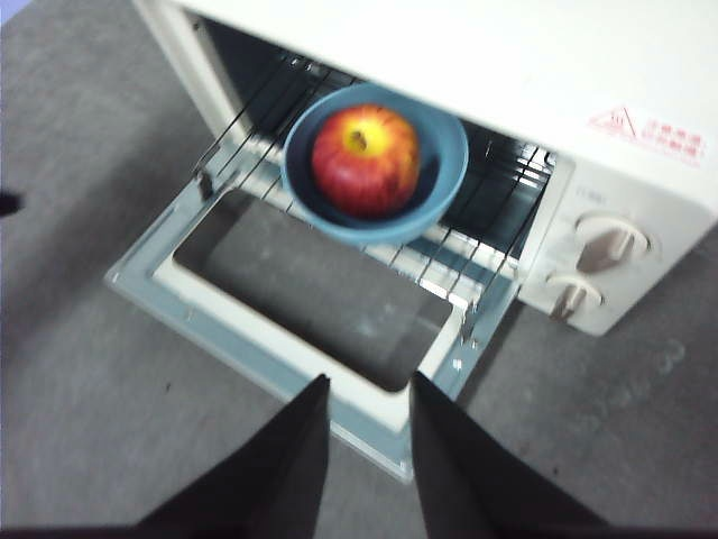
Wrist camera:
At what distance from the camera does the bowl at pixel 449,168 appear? 32.0 cm
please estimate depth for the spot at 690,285 40.2 cm
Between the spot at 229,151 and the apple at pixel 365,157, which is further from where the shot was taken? the spot at 229,151
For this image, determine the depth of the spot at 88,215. 48.9 cm
